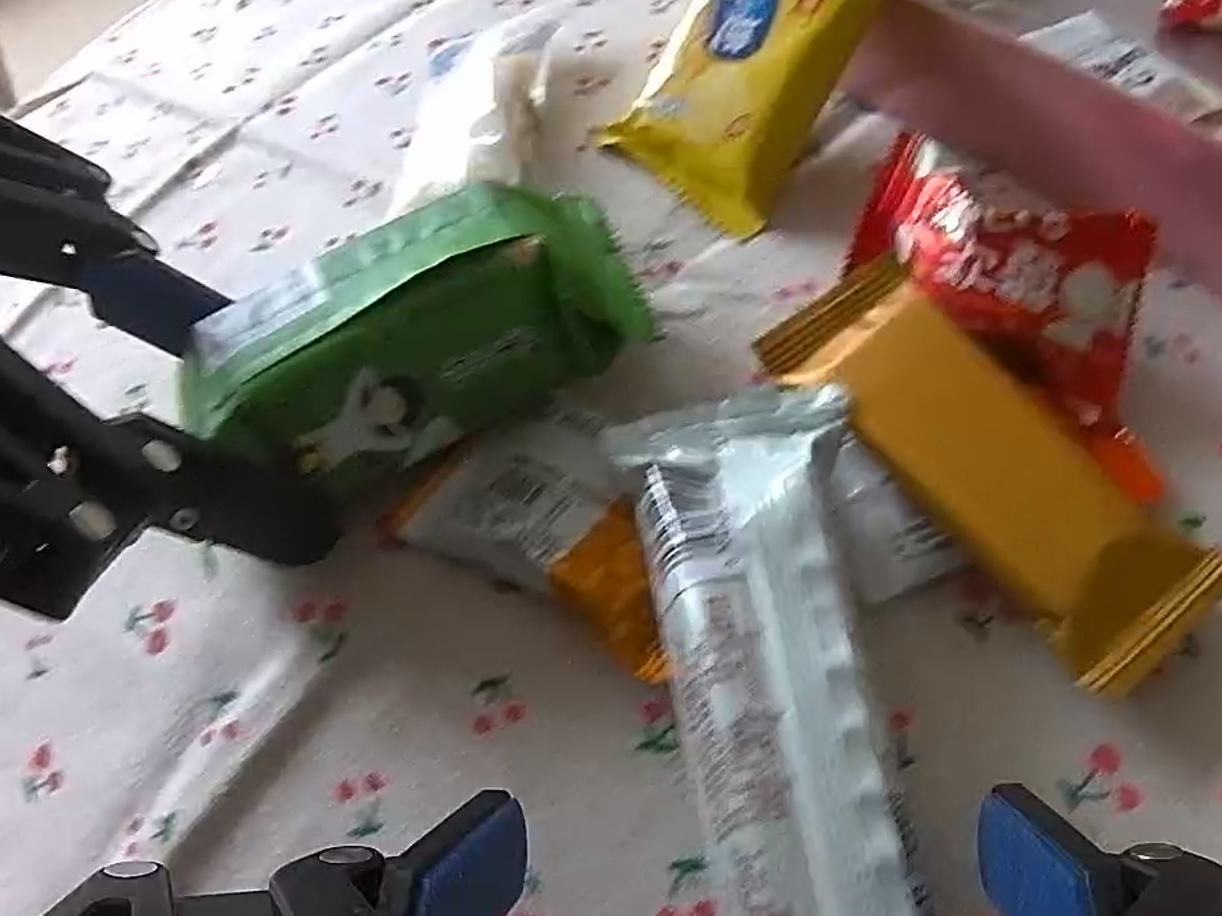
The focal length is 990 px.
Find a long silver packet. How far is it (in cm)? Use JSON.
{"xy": [785, 715], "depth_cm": 15.6}
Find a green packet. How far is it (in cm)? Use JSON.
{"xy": [411, 330], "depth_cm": 18.6}
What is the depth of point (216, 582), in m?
0.204
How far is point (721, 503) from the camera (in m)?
0.176
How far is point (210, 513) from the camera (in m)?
0.160
